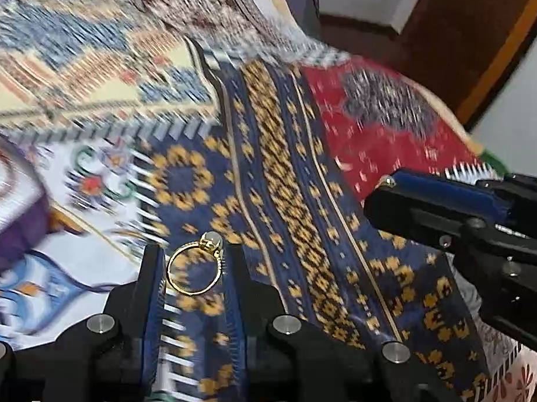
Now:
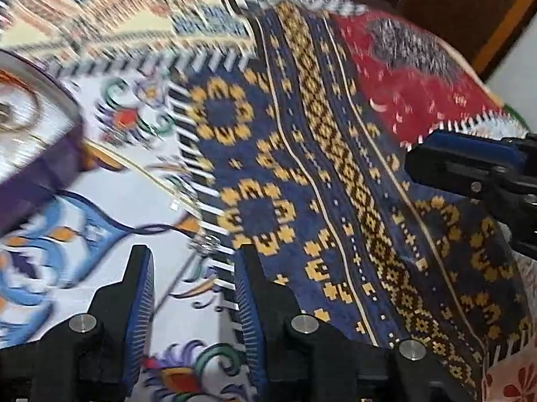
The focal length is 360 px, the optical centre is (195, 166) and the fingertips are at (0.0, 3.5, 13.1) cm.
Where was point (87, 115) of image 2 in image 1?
[56, 182]
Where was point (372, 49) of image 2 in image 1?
[343, 105]
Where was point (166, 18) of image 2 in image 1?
[134, 86]
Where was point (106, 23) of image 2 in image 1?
[78, 92]
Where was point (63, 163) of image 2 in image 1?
[33, 227]
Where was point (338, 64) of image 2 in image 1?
[304, 124]
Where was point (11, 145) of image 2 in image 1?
out of view
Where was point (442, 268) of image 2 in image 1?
[393, 327]
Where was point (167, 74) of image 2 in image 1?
[131, 143]
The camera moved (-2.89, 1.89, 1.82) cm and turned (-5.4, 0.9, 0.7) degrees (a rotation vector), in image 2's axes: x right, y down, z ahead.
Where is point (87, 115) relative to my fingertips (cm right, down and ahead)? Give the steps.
Same point in image 1: (56, 182)
Lens distortion: too large to triangulate
Depth ≈ 19.3 cm
Right of the camera ≈ -6.0 cm
Down from the camera ≈ -2.9 cm
From the fingertips = (right, down, depth) - fingertips = (-6.0, -2.9, 19.3) - (0.0, 3.5, 13.1) = (-6.0, -6.4, 6.2) cm
Between the fingers? no
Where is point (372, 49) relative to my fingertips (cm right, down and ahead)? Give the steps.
Same point in image 1: (343, 105)
Lens distortion: too large to triangulate
Depth ≈ 28.2 cm
Right of the camera ≈ 15.8 cm
Down from the camera ≈ -10.5 cm
From the fingertips = (right, down, depth) - fingertips = (15.8, -10.5, 28.2) - (0.0, 3.5, 13.1) = (15.8, -14.0, 15.1) cm
Between the fingers? no
